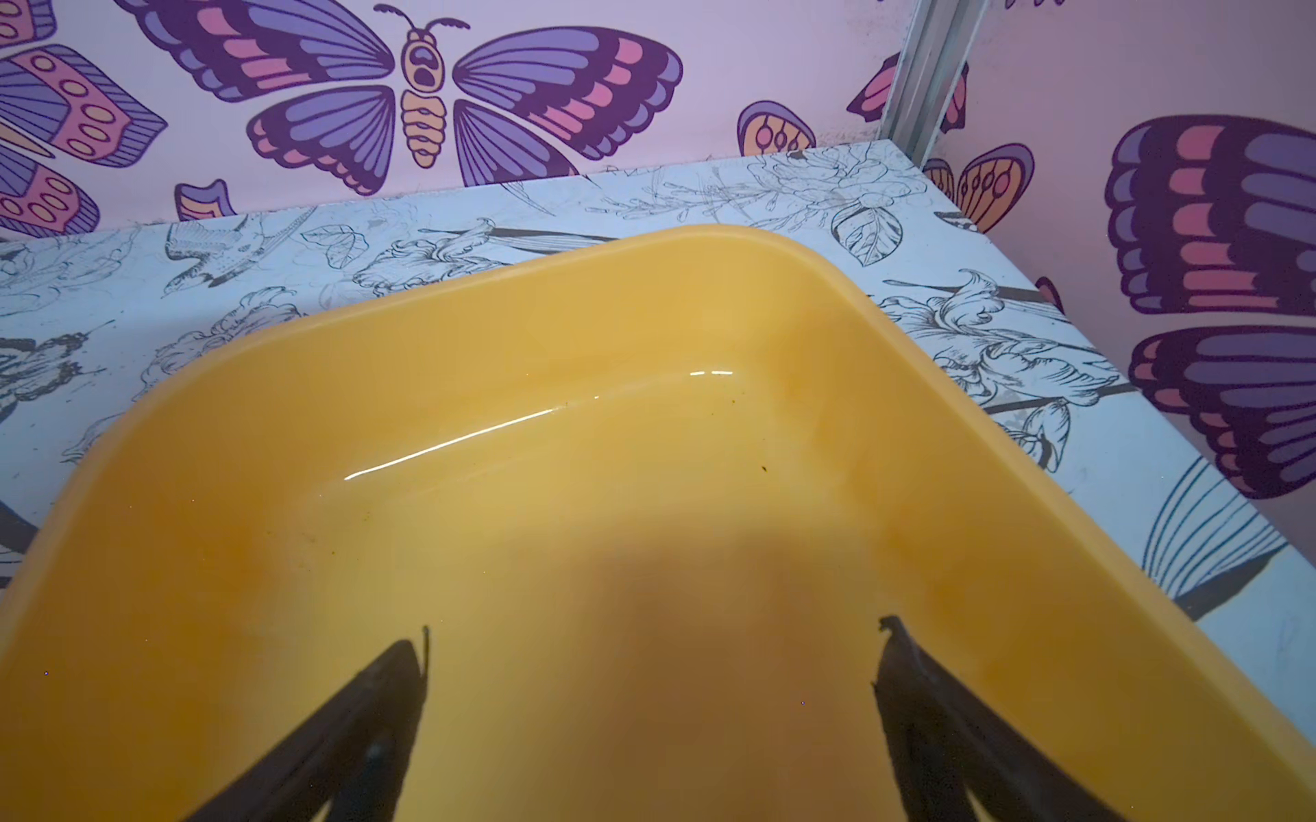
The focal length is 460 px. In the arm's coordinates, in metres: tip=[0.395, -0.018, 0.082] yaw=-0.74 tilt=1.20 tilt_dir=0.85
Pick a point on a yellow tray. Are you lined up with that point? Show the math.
Yellow tray: pixel (628, 460)
Where the gripper would land if it went straight down: (659, 730)
Offset right in the image ≈ -0.013 m
Offset up in the image ≈ 0.093 m
Image right, in the arm's axes = (cos(yaw), sin(yaw)) = (cos(-0.74), sin(-0.74)) = (0.738, -0.674)
Image up, in the arm's axes = (-sin(yaw), cos(yaw)) = (0.674, 0.738)
Move = offset right × image right + offset up × image up = -0.013 × (0.738, -0.674) + 0.093 × (0.674, 0.738) = (0.053, 0.077) m
Goal = tip + move = (0.395, -0.018) + (0.053, 0.077) = (0.448, 0.059) m
Length of the move = √(0.053² + 0.077²) = 0.093 m
Lined up (within 0.02 m)? 0.093 ≥ 0.02, so no
